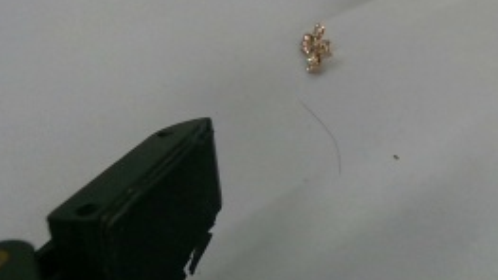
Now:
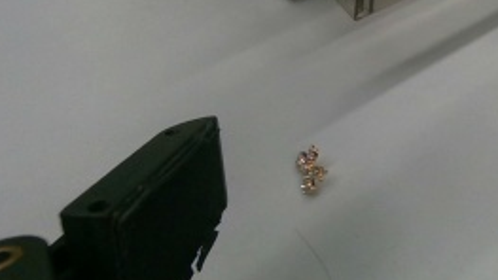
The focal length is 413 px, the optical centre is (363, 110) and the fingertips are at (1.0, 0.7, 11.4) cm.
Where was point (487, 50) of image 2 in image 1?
out of view
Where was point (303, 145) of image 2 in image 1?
[307, 28]
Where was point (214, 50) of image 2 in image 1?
out of view
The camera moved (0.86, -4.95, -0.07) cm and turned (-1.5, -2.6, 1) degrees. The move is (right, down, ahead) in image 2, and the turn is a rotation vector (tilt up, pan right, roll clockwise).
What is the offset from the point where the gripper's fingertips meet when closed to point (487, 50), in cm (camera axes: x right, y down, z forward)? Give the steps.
Match in image 1: out of view, so can't triangulate
Depth ≈ 19.7 cm
Right of the camera = (x − centre x) × depth ÷ focal length = (487 − 363) × 19.7 ÷ 413 = 5.9 cm
Down from the camera = (y − centre y) × depth ÷ focal length = (50 − 110) × 19.7 ÷ 413 = -2.9 cm
Offset = (right, down, depth) − fingertips = (5.9, -2.9, 19.7) − (1.0, 0.7, 11.4) = (4.9, -3.6, 8.3) cm
Would closing now pinch that exact spot? no
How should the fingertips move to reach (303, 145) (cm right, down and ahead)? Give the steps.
Match in image 1: (307, 28)
Lens distortion: small
Without the rotation = (307, 28) rotated by (1.5, 2.6, -1) degrees = (324, 18)
Disparity in y = 18 − 145 = -127 px
Pixels from centre = 18 − 110 = -92 px
Depth = (focal length × move down − pixels from centre × move ahead) ÷ disparity = (413 × (-4.95) − (-92) × (-0.07)) ÷ (-127) = (-2044.35 − 6.44) ÷ (-127) = -2050.79 ÷ (-127) = 16.1 cm
Right of the camera = (x − centre x) × depth ÷ focal length = (303 − 363) × 16.1 ÷ 413 = -2.3 cm
Down from the camera = (y − centre y) × depth ÷ focal length = (145 − 110) × 16.1 ÷ 413 = 1.4 cm
Offset = (right, down, depth) − fingertips = (-2.3, 1.4, 16.1) − (1.0, 0.7, 11.4) = (-3.3, 0.7, 4.7) cm
Would closing now pinch that exact spot? no
